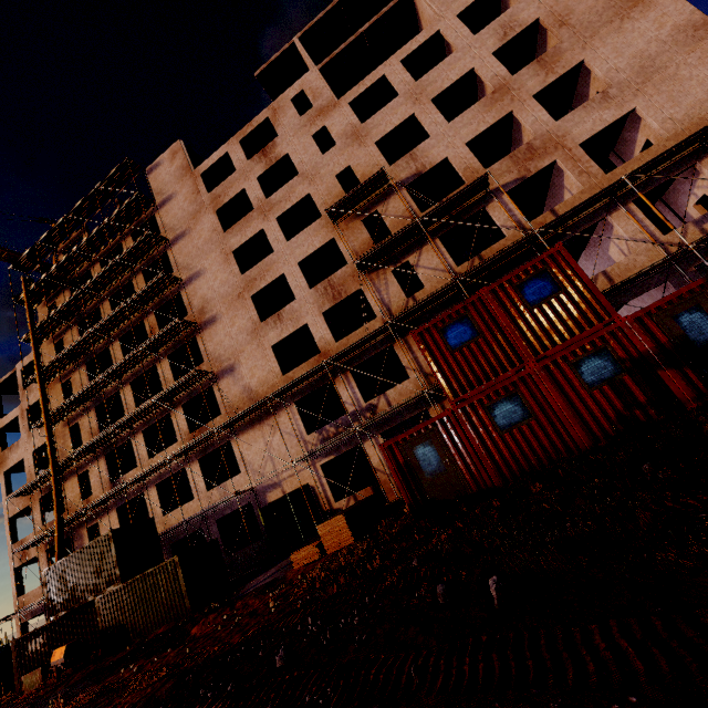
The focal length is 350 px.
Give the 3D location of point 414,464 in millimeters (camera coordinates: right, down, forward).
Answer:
(1780, 3250, 10453)

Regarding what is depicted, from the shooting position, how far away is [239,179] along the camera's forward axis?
2609cm

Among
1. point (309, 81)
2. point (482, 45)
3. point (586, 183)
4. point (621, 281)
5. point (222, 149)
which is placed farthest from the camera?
point (222, 149)

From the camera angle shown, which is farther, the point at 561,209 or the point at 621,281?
the point at 561,209

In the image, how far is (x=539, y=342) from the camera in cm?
977

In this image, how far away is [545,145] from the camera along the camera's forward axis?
18.4 m

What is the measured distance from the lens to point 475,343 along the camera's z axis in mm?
10406

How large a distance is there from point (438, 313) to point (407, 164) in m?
9.55

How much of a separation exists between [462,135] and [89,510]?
34.6 m

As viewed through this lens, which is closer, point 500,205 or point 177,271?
point 500,205

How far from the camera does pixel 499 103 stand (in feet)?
64.8

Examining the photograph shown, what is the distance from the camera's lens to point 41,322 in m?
29.2

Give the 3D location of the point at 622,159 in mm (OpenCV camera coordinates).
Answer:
(15547, -11252, 20516)

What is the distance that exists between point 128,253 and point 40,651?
2479 centimetres

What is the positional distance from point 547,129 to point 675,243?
8509 millimetres

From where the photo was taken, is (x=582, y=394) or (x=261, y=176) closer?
(x=582, y=394)

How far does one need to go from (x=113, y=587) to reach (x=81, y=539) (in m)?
12.1

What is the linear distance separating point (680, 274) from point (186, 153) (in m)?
33.7

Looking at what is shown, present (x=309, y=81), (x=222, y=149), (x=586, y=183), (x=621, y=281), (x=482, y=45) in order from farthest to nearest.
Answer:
(x=222, y=149) → (x=309, y=81) → (x=482, y=45) → (x=586, y=183) → (x=621, y=281)

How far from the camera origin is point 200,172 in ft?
91.1

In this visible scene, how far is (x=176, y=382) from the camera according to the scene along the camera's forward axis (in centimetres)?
2275

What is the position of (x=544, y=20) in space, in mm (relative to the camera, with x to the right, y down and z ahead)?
(10562, -18461, 19594)

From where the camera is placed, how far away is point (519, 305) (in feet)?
33.3
